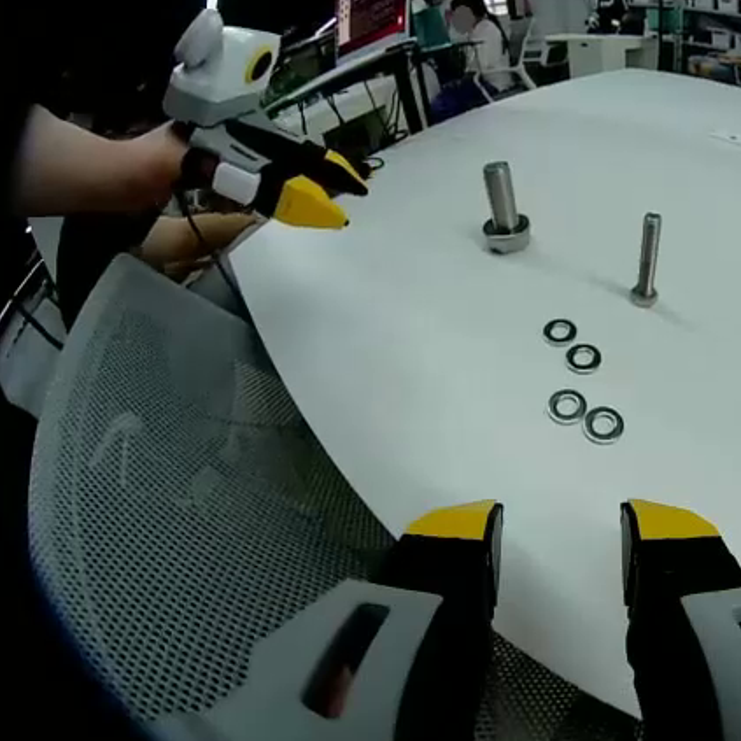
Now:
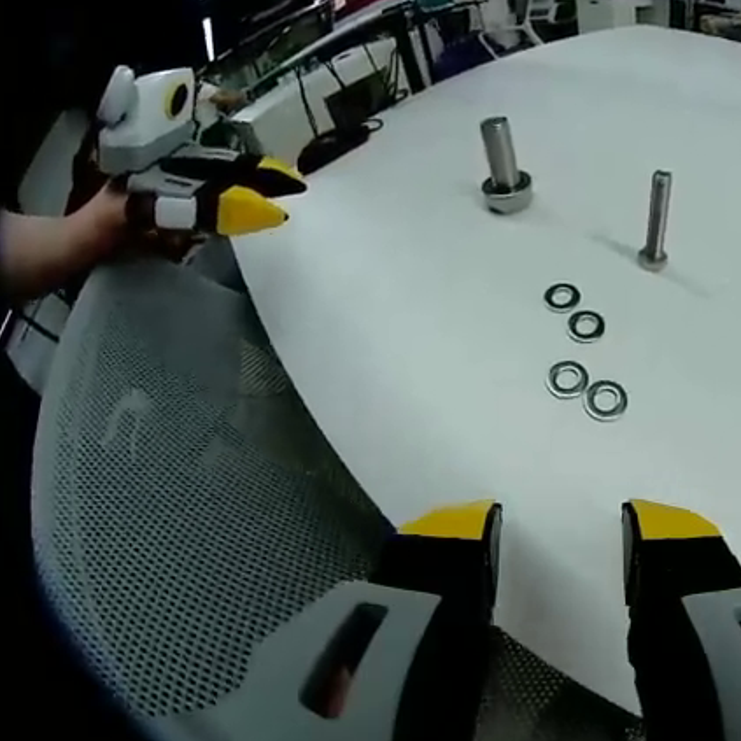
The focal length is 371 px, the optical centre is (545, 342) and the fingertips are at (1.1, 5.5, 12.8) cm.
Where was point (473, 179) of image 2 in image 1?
[474, 221]
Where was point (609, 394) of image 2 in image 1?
[606, 420]
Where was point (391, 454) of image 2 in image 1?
[392, 473]
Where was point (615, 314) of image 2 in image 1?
[610, 347]
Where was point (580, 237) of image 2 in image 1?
[576, 277]
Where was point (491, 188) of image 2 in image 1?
[492, 229]
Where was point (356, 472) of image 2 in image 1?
[355, 485]
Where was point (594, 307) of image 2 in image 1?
[591, 341]
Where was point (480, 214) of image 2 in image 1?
[481, 254]
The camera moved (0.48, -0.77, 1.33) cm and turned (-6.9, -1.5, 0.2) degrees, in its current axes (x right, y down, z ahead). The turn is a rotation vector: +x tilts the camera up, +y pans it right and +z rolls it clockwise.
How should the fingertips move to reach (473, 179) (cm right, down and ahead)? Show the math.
Same point in image 1: (474, 221)
Lens distortion: too large to triangulate
Estimated depth ≈ 29.0 cm
Right of the camera ≈ -6.1 cm
Down from the camera ≈ -13.9 cm
Offset = (right, down, depth) − fingertips = (-6.1, -13.9, 29.0) − (1.1, 5.5, 12.8) = (-7.2, -19.4, 16.2) cm
Between the fingers? no
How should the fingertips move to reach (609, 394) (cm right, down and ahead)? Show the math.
Same point in image 1: (606, 420)
Lens distortion: small
Without the rotation = (606, 420) rotated by (6.9, 1.5, -0.2) degrees = (615, 374)
Parallax in y = 374 − 394 = -20 px
Pixels from centre = 374 − 342 = 32 px
Depth = (focal length × move down − pixels from centre × move ahead) / parallax = (371 × (-0.77) − 32 × 1.33) / (-20) = (-285.67 − 42.56) / (-20) = -328.23 / (-20) = 16.4 cm
Right of the camera = (x − centre x) × depth / focal length = (609 − 545) × 16.4 / 371 = 2.8 cm
Down from the camera = (y − centre y) × depth / focal length = (394 − 342) × 16.4 / 371 = 2.3 cm
Offset = (right, down, depth) − fingertips = (2.8, 2.3, 16.4) − (1.1, 5.5, 12.8) = (1.7, -3.2, 3.6) cm
Between the fingers? no
